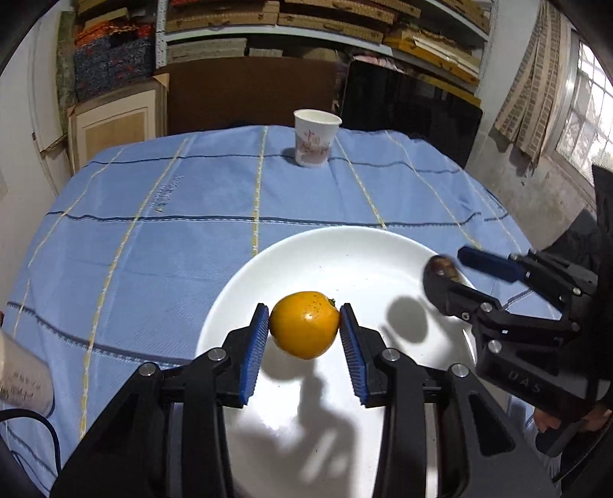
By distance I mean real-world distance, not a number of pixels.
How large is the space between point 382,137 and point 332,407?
559 mm

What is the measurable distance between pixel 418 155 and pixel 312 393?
1.774 ft

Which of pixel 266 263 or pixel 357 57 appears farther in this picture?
pixel 357 57

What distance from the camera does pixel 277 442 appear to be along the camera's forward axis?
116 mm

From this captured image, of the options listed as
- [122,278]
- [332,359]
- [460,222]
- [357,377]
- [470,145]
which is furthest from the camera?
[470,145]

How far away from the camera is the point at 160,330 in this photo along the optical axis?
0.164 meters

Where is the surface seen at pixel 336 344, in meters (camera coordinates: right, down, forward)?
(0.026, 0.071, 0.172)

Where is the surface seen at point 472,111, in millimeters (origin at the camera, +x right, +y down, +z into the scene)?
(1105, -922, 1025)

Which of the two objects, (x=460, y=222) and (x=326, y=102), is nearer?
(x=460, y=222)

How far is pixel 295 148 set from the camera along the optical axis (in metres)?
0.356

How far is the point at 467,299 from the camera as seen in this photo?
0.369 ft

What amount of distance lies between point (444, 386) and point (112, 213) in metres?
0.369

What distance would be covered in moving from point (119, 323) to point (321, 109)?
1.225 m

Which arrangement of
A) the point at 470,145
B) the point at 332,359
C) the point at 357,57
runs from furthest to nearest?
the point at 470,145, the point at 357,57, the point at 332,359

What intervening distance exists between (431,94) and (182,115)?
132.8cm

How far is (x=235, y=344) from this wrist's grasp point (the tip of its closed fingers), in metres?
0.056

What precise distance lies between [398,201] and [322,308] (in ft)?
0.925

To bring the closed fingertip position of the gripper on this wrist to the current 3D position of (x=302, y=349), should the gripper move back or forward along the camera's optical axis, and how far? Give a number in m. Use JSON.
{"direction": "back", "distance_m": 0.023}

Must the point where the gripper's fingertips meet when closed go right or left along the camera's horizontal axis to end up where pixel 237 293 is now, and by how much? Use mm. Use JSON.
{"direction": "left", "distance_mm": 46}

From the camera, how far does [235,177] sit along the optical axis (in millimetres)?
322

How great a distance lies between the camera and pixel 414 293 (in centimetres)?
20.9

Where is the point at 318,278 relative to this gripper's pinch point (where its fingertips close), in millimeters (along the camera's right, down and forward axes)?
(14, -13, 72)

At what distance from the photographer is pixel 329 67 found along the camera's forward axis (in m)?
0.895

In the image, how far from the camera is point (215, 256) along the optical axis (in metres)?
0.224

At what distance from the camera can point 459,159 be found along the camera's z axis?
1288mm

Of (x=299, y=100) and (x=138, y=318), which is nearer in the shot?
(x=138, y=318)

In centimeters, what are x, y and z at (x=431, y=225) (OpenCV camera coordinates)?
(18.9, -4.0, 30.9)
